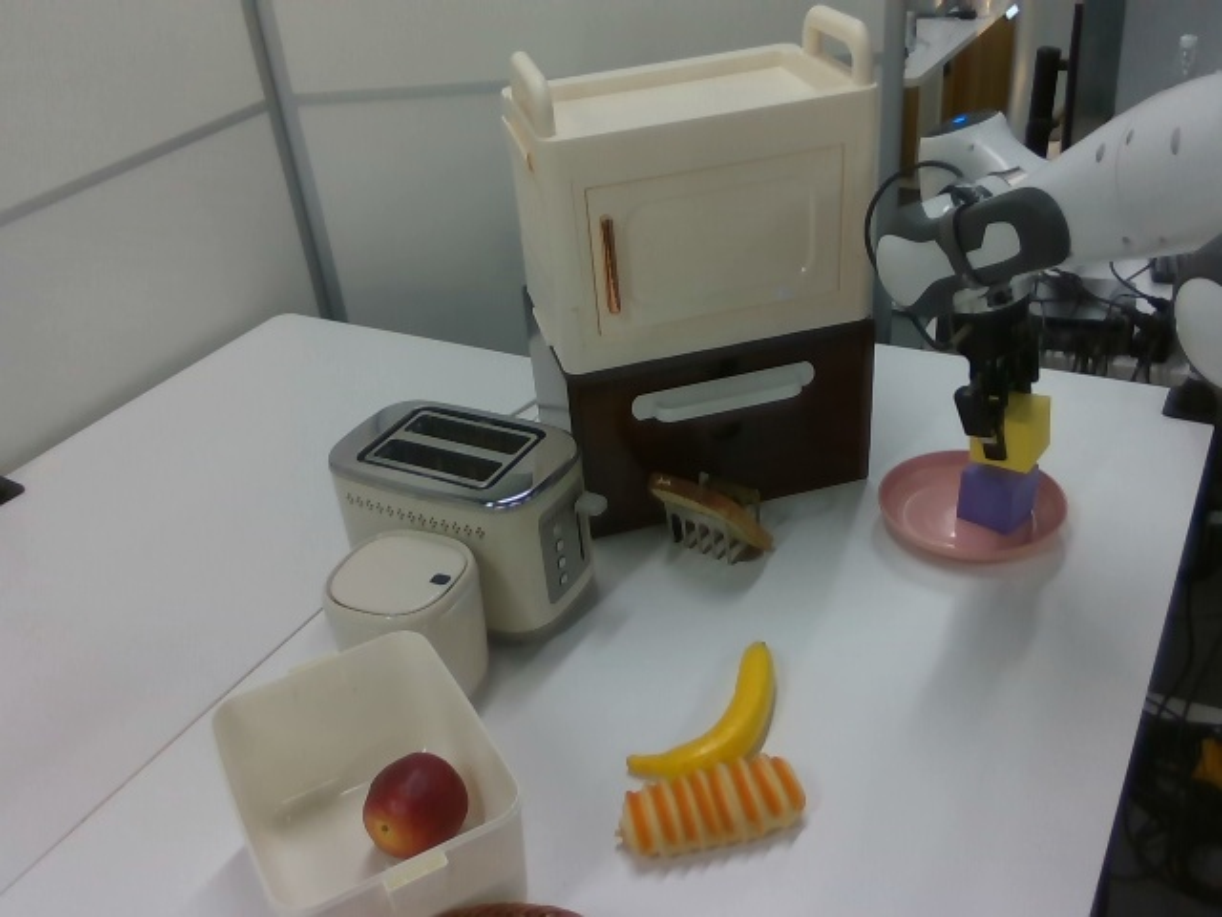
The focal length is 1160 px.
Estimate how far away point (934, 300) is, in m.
0.99
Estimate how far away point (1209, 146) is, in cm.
68.1
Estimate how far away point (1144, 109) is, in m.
0.75
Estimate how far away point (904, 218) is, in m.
0.99
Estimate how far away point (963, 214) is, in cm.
90.3
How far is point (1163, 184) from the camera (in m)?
0.72
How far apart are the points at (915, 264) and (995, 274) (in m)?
0.10
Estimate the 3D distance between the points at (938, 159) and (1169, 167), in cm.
36.5
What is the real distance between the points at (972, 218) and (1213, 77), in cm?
20.9
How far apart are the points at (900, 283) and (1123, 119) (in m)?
0.26
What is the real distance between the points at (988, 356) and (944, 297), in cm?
19.2
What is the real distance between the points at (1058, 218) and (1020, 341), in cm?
34.6
